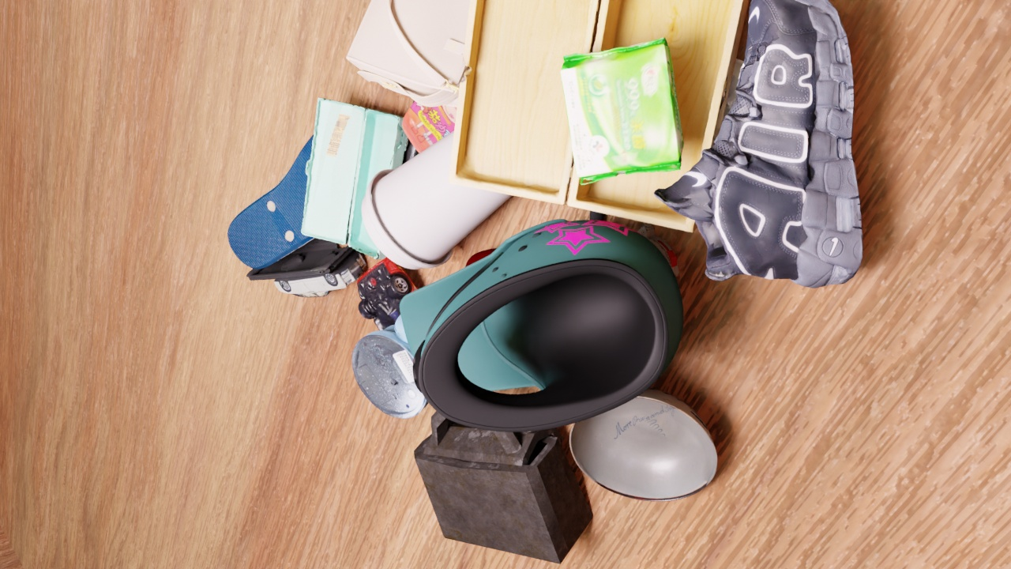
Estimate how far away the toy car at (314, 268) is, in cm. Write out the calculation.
Endpoints: (248, 277), (366, 263)
Physical span ~ 17.4 cm
Span in the image = sqrt((366 - 248)**2 + (277 - 263)**2) = 119 px
Focal length ~ 720 px
Depth = focal length * physical span / span in the image = 720 * 17.4 / 119 = 105.3 cm
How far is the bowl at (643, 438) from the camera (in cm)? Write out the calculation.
Endpoints: (569, 445), (715, 445)
Physical span ~ 15.0 cm
Span in the image = 715 - 569 = 146 px
Depth = focal length * physical span / span in the image = 720 * 15.0 / 146 = 74.0 cm
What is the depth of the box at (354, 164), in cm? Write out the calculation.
Endpoints: (364, 107), (333, 242)
Physical span ~ 18.1 cm
Span in the image = sqrt((364 - 333)**2 + (242 - 107)**2) = 139 px
Depth = focal length * physical span / span in the image = 720 * 18.1 / 139 = 93.8 cm
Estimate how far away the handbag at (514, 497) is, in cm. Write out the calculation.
Endpoints: (424, 485), (582, 486)
Physical span ~ 19.0 cm
Span in the image = sqrt((582 - 424)**2 + (486 - 485)**2) = 158 px
Depth = focal length * physical span / span in the image = 720 * 19.0 / 158 = 86.6 cm
